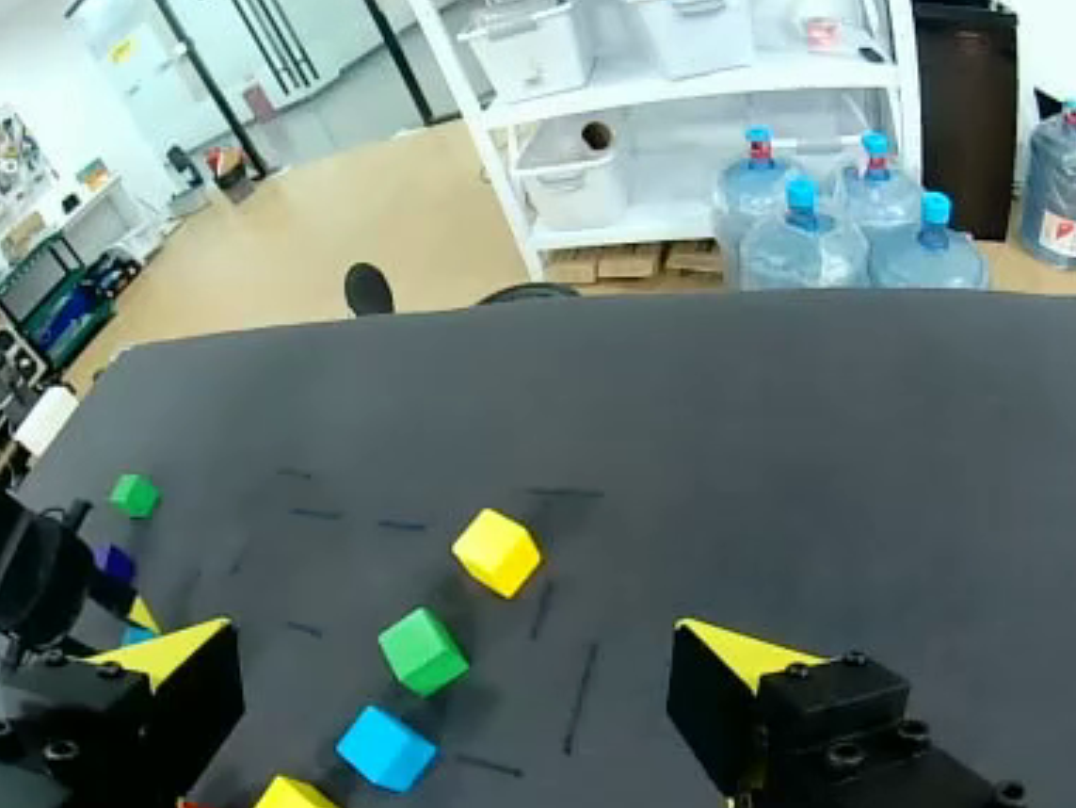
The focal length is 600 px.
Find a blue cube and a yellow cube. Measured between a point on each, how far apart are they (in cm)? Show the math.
Blue cube: at (379, 744), depth ~ 24.7 cm
Yellow cube: at (498, 552), depth ~ 29.8 cm
Offset across the image ~ 10.1 cm
Depth offset = 29.8 - 24.7 = 5.1 cm
Total distance = sqrt(offset across the image**2 + depth offset**2) = sqrt(10.1**2 + 5.1**2) = 11.3 cm
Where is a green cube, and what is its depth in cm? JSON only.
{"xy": [422, 654], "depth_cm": 27.5}
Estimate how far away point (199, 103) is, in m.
3.62
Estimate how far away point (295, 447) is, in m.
0.47
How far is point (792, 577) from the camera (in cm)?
25.6
